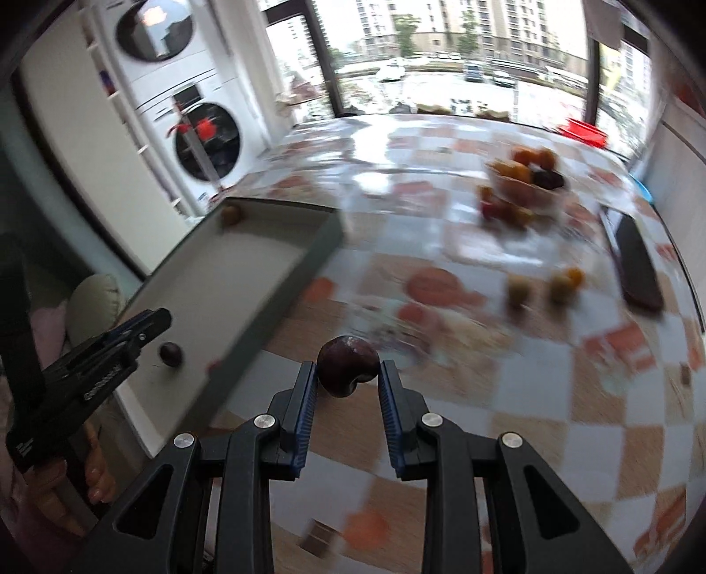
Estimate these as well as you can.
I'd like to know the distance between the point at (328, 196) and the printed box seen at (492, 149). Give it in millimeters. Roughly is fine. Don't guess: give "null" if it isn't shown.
null
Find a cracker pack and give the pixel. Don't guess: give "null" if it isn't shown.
null
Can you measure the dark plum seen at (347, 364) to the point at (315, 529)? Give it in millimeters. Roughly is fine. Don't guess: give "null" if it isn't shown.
127 millimetres
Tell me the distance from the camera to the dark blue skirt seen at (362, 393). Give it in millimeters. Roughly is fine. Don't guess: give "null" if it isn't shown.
null
